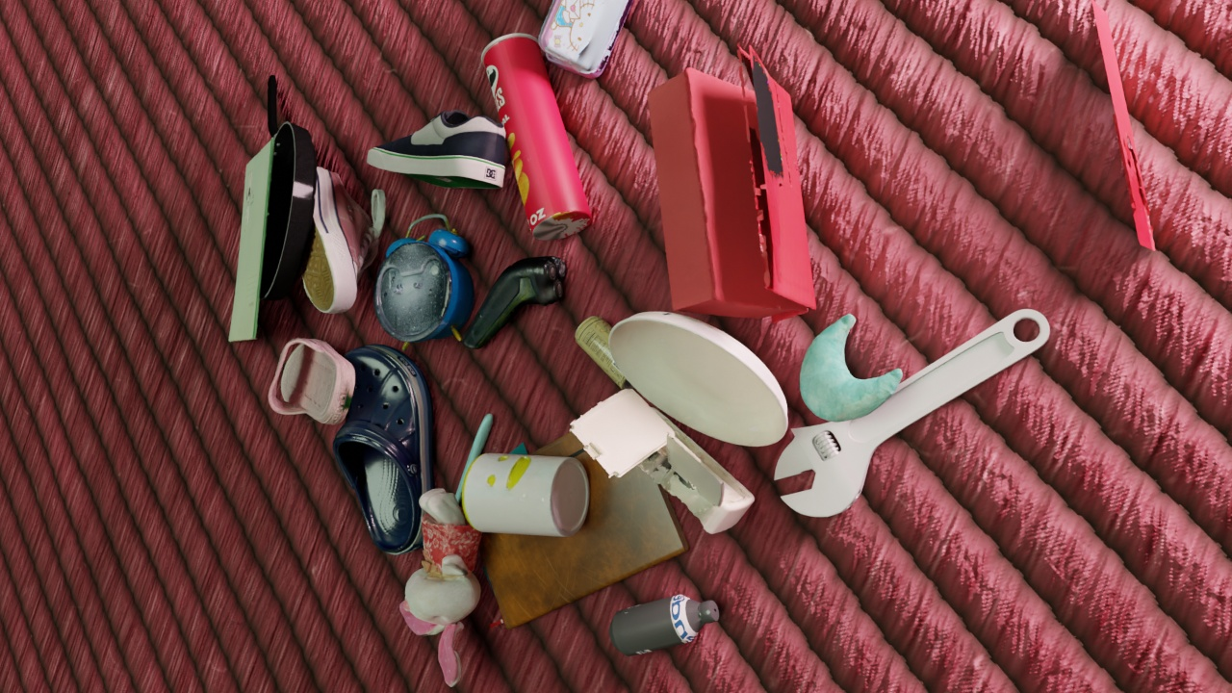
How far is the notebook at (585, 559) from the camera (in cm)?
94.4
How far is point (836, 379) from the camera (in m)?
0.773
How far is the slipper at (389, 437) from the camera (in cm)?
102.6
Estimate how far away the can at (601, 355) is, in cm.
91.7
